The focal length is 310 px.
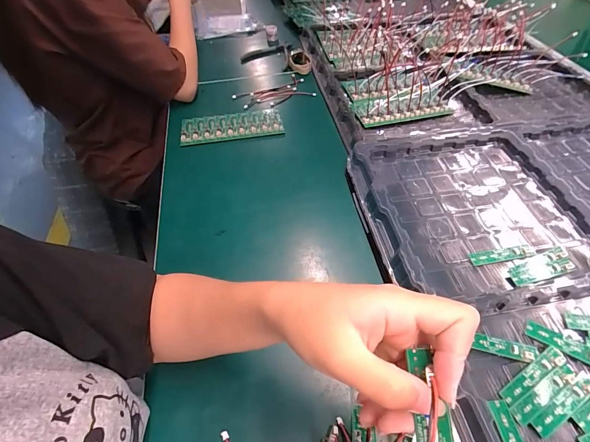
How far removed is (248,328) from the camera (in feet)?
0.76

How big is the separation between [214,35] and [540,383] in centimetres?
99.9

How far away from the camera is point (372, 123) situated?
0.59 metres

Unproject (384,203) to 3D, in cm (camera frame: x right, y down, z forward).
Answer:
(12.0, -2.4, 41.0)

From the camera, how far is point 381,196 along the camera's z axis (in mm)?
421

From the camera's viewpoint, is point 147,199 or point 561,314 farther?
point 147,199

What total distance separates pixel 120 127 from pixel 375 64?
59.5cm

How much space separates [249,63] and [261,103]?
0.18 m

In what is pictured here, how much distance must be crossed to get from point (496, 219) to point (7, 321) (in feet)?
1.68

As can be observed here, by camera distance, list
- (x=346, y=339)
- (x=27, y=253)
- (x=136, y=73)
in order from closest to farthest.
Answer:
(x=346, y=339) → (x=27, y=253) → (x=136, y=73)

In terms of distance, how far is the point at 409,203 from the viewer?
1.450 ft

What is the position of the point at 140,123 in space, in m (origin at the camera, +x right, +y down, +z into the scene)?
(-0.336, -0.214, 0.689)

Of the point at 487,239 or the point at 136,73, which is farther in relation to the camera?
the point at 136,73

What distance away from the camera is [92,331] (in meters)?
0.24

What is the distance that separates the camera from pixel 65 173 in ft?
2.96

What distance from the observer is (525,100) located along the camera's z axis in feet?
2.14

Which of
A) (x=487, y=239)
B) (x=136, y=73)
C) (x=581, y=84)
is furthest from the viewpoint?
(x=581, y=84)

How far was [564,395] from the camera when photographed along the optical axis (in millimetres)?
285

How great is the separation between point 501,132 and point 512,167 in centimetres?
6.5

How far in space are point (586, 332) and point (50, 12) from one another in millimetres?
845

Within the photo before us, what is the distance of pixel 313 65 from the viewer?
0.73 metres

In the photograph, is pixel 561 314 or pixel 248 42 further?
pixel 248 42

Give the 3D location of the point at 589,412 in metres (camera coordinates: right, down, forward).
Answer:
(0.273, 0.178, 0.278)
